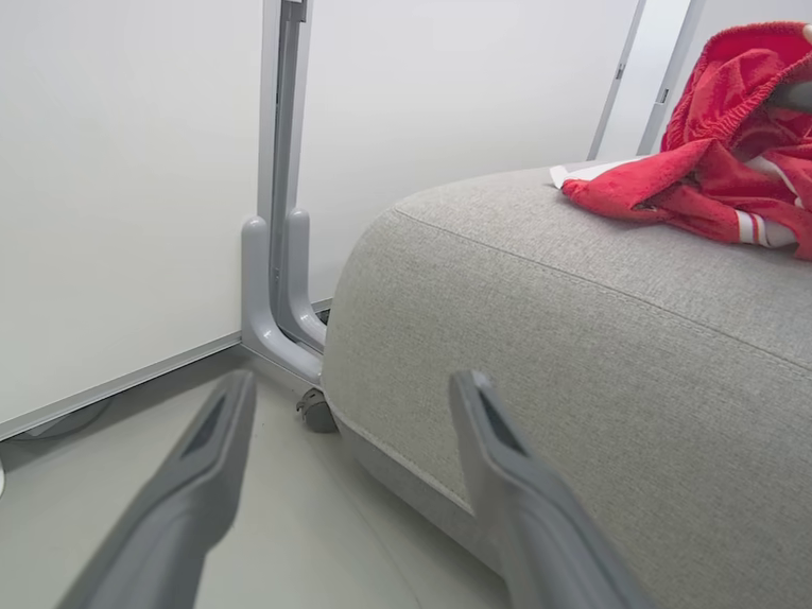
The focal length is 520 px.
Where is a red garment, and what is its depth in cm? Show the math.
Pixel: (691, 187)
Edge pixels: (748, 241), (796, 23)
Size in pixels = sqrt((796 - 748)^2 + (241 - 23)^2) = 223 px
Real size ≈ 14.7 cm
Depth = focal length * real size / size in pixels = 520 * 14.7 / 223 = 34.3 cm
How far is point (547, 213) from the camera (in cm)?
41.9
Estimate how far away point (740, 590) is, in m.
0.306
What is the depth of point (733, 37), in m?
0.361
